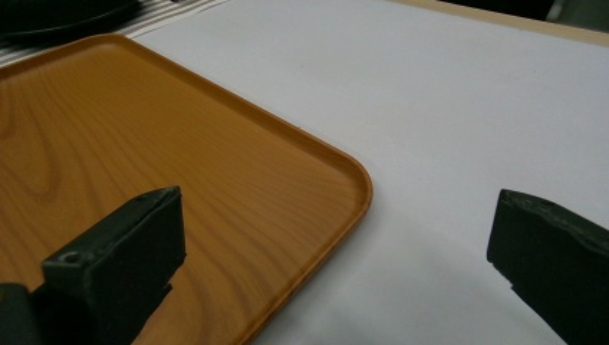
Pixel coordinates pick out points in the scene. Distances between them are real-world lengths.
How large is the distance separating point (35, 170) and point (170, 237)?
0.692 ft

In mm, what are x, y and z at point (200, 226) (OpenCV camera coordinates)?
(-59, 30, 178)

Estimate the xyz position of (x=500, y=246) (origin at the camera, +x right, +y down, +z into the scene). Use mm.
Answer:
(54, 20, 84)

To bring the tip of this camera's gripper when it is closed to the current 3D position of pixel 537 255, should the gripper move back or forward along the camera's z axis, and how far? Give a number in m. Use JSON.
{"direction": "back", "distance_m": 0.039}

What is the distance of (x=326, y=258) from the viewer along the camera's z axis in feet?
0.515

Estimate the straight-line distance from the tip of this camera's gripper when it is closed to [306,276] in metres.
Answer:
0.055

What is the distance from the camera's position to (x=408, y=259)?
160 mm

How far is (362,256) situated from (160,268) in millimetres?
111

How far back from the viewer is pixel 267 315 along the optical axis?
13.6 centimetres

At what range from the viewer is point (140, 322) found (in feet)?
0.228

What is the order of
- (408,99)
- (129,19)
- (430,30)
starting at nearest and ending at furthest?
(408,99), (430,30), (129,19)

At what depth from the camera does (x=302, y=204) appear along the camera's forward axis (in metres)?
0.184

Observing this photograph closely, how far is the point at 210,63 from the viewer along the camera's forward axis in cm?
31.5

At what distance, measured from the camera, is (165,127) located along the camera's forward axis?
0.243m

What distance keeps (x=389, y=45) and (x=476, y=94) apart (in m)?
0.106

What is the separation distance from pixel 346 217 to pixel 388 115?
10.4 centimetres

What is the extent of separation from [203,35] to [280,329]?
33.6 cm

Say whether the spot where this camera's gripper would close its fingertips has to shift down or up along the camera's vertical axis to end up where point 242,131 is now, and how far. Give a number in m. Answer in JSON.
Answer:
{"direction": "up", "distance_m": 0.040}

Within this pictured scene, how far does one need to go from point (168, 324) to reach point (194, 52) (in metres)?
0.280

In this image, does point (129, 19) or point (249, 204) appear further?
point (129, 19)

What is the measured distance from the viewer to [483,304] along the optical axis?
0.143 m

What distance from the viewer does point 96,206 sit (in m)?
0.194

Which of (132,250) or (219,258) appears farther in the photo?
(219,258)

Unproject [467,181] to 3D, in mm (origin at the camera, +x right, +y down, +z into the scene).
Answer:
(102, 5, 193)

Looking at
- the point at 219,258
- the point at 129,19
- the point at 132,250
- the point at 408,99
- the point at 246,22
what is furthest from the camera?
the point at 129,19

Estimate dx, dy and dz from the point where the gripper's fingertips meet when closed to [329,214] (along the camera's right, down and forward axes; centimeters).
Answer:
(0.6, 1.5, 6.6)

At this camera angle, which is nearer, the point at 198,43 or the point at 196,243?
the point at 196,243
